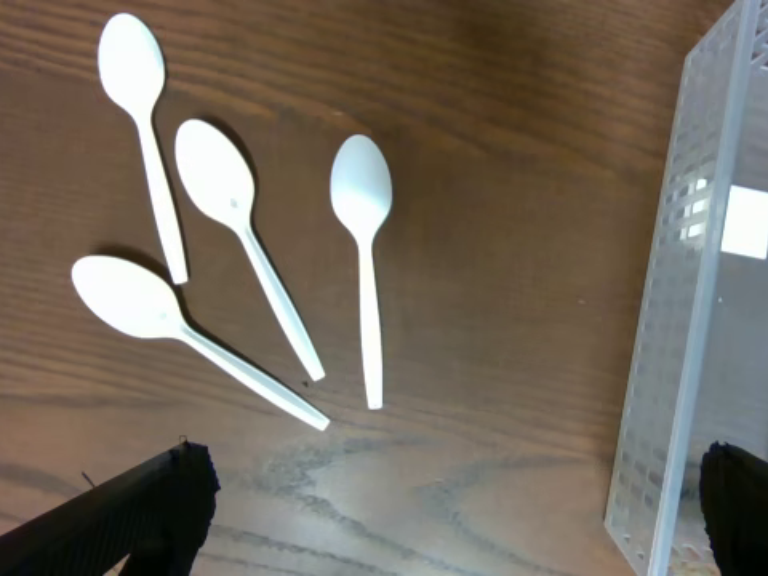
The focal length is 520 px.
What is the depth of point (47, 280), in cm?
30.3
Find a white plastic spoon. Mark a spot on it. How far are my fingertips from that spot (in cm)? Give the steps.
Where the fingertips would meet: pixel (446, 473), depth ≈ 9.5 cm
White plastic spoon: pixel (360, 175), depth ≈ 31.9 cm
Forward = object depth - fingertip depth = 31.9 - 9.5 = 22.4 cm
Right of the fingertips ≈ -5.5 cm
Down from the fingertips ≈ -10.4 cm
Straight-line distance = sqrt(forward^2 + right^2 + down^2) = sqrt(22.4^2 + (-5.5)^2 + (-10.4)^2) = 25.3 cm
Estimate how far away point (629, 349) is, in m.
0.335
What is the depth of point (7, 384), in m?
0.298
